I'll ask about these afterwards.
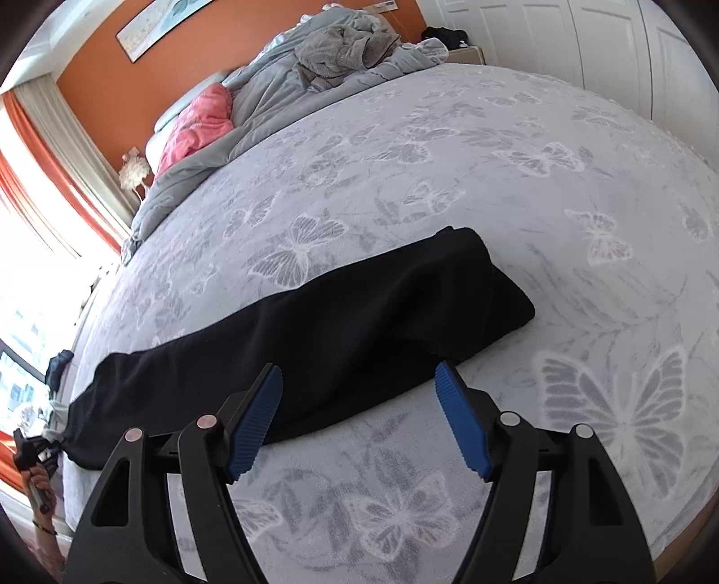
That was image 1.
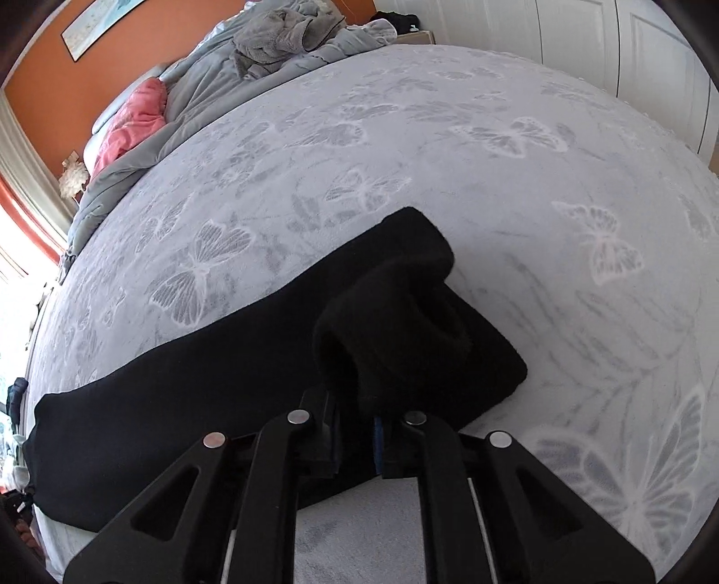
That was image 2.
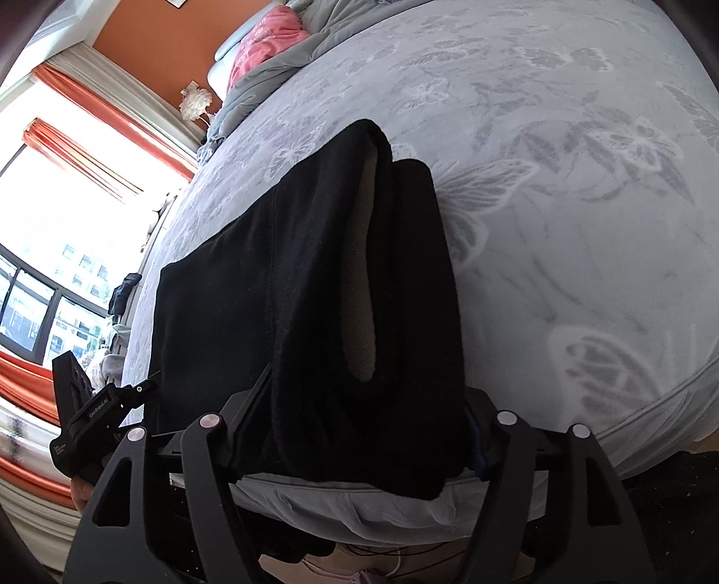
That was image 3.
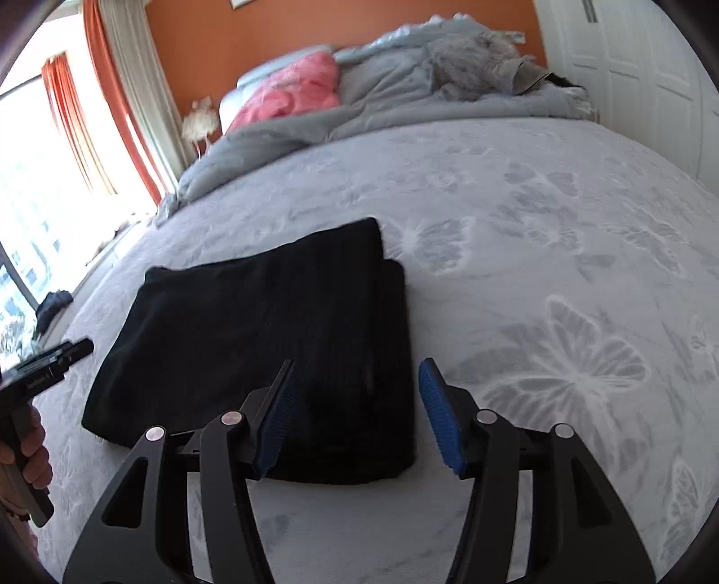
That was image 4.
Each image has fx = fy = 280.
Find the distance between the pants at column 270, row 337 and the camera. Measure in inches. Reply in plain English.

Seen from the camera, the pants at column 270, row 337 lie at a depth of 7.3 in.

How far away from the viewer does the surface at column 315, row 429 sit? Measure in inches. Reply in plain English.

Looking through the camera, the surface at column 315, row 429 is about 5.1 in away.

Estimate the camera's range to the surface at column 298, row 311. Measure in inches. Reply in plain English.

The distance from the camera to the surface at column 298, row 311 is 7.6 in.

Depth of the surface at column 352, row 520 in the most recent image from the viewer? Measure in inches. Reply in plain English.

The distance between the lens and the surface at column 352, row 520 in the most recent image is 4.3 in.

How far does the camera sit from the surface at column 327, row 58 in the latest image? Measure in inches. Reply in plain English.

The depth of the surface at column 327, row 58 in the latest image is 34.6 in.

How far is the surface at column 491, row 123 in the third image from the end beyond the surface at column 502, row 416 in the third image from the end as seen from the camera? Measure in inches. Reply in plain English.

Taking the surface at column 502, row 416 in the third image from the end as the reference, the surface at column 491, row 123 in the third image from the end is farther away by 5.1 in.

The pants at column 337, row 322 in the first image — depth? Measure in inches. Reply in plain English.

The depth at the pants at column 337, row 322 in the first image is 8.6 in.

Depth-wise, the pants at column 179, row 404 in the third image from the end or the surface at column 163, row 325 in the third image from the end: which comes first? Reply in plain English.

The nearer to the camera, of the pants at column 179, row 404 in the third image from the end and the surface at column 163, row 325 in the third image from the end, is the pants at column 179, row 404 in the third image from the end.

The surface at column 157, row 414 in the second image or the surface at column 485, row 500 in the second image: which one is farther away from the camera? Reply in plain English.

Between the surface at column 157, row 414 in the second image and the surface at column 485, row 500 in the second image, the one lying at greater depth is the surface at column 157, row 414 in the second image.

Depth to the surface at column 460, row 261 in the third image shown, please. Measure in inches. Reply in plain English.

The surface at column 460, row 261 in the third image shown appears at a camera distance of 5.2 in.

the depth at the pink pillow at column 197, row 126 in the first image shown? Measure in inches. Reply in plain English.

The pink pillow at column 197, row 126 in the first image shown lies at roughly 37.3 in from the camera.

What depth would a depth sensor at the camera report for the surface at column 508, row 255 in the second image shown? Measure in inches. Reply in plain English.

Relative to the camera, the surface at column 508, row 255 in the second image shown sits at a depth of 5.9 in.

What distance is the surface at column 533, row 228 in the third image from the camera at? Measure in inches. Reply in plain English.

Looking through the camera, the surface at column 533, row 228 in the third image is about 4.5 in away.

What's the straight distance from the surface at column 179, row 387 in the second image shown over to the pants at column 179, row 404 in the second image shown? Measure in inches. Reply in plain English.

The segment joining the surface at column 179, row 387 in the second image shown and the pants at column 179, row 404 in the second image shown has a length of 0.5 in.

